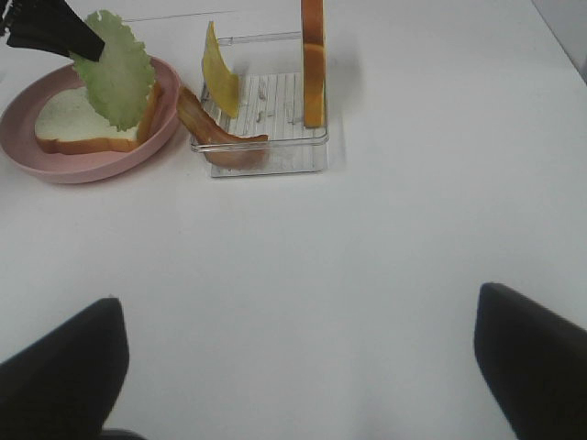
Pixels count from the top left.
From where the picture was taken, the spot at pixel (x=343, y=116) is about 51.4 centimeters away.
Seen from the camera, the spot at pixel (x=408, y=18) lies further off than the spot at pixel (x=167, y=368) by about 27.1 centimeters.
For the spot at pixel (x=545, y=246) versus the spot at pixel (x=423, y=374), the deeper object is the spot at pixel (x=545, y=246).
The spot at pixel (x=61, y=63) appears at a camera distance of 63.8 centimeters.
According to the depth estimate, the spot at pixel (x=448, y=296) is 36.6 centimeters from the camera.
